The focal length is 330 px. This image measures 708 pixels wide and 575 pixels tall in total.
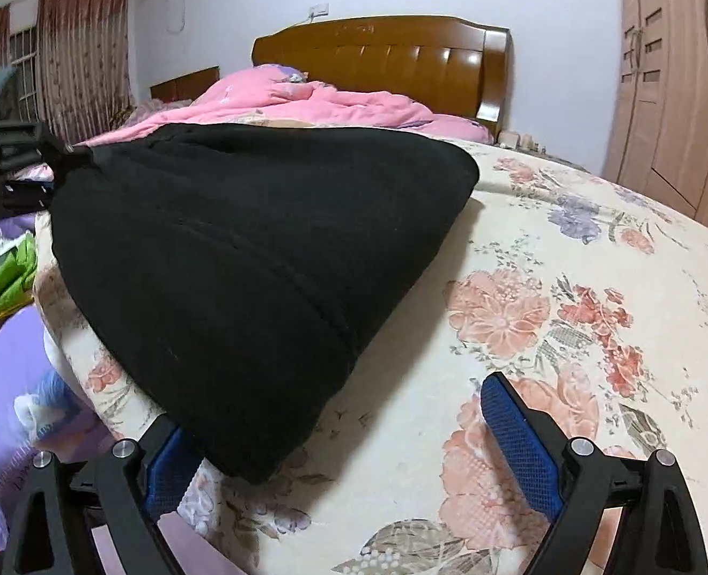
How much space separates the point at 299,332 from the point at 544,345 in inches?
5.22

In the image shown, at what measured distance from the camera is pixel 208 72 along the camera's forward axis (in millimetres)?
2398

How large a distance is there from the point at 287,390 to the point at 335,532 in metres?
0.058

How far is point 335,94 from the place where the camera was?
1.420 meters

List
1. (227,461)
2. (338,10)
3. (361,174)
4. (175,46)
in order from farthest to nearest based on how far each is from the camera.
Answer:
(175,46) → (338,10) → (361,174) → (227,461)

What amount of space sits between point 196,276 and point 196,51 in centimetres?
350.4

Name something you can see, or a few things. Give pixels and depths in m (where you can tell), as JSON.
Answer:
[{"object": "glossy wooden headboard", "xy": [385, 58], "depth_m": 1.544}, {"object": "floral bedspread", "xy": [595, 309], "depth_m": 0.174}, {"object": "rumpled pink quilt", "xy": [311, 100]}]

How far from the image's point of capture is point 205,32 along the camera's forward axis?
7.103ft

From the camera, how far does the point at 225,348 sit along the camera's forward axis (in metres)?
0.091

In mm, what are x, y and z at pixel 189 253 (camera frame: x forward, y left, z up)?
(112, 61, 13)

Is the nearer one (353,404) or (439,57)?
(353,404)

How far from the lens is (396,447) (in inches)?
4.73

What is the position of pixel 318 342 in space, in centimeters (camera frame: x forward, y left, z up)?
(10.4, 1.1, -1.7)

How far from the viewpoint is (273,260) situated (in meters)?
0.112

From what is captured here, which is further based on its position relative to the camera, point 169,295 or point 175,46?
point 175,46

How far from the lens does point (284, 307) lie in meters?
0.103

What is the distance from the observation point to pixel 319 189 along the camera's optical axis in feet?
0.538

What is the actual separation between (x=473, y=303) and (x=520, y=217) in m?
0.141
